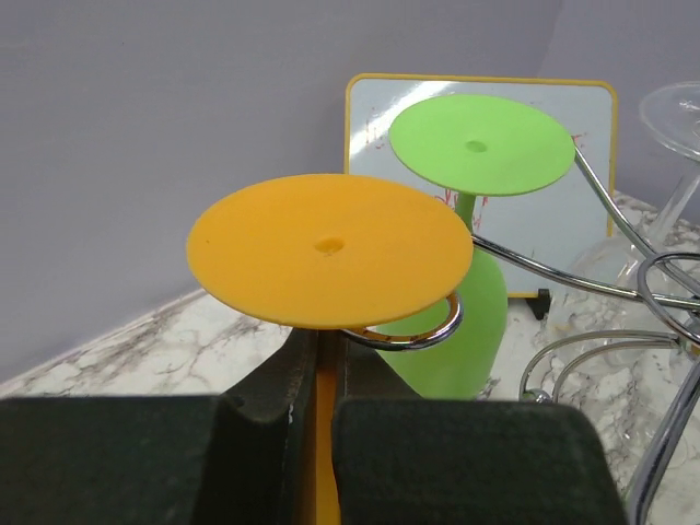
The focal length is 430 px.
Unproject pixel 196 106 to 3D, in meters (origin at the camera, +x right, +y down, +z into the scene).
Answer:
(-0.164, -0.168, 0.445)

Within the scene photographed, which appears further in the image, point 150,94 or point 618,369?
point 618,369

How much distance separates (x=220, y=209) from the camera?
0.116 meters

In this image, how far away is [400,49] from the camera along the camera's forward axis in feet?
1.951

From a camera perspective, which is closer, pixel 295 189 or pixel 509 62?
pixel 295 189

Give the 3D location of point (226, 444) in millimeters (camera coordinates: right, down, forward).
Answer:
(-12, 17, 41)

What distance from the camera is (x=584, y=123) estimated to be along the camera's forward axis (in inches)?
21.45

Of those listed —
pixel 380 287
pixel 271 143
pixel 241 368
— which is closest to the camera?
pixel 380 287

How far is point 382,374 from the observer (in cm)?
9.1

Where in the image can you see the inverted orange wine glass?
(328, 251)

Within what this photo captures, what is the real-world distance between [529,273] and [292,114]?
364 mm

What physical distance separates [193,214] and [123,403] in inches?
20.33

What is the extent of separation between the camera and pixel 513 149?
170 millimetres

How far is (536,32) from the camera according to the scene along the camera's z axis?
0.797 metres

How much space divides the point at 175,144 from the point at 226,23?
0.132 meters

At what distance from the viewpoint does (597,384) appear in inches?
19.12

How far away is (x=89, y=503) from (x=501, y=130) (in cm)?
18.5

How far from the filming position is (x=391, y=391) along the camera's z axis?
0.082 m
